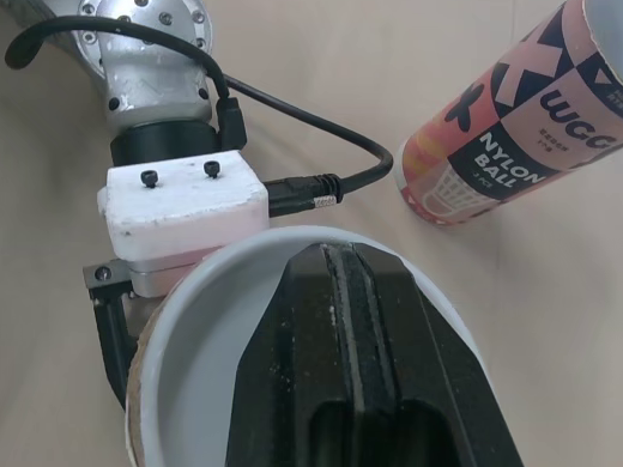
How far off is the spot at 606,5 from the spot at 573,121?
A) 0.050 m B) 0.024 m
A)

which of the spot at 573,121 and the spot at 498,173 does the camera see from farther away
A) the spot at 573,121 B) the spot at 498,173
B)

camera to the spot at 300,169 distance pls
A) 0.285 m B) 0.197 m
A)

